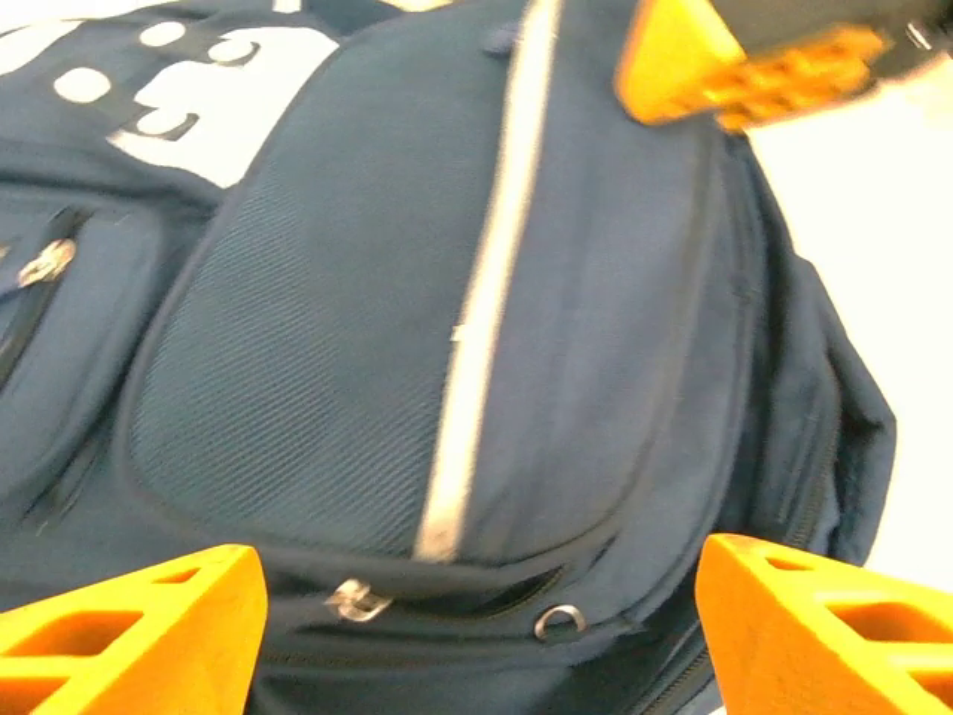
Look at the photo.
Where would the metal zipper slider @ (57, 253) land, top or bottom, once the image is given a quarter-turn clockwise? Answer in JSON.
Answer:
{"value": "top"}
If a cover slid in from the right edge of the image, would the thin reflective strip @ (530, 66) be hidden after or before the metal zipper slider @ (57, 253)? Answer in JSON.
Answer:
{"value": "before"}
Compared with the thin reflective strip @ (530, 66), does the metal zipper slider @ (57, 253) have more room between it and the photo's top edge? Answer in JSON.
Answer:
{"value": "yes"}
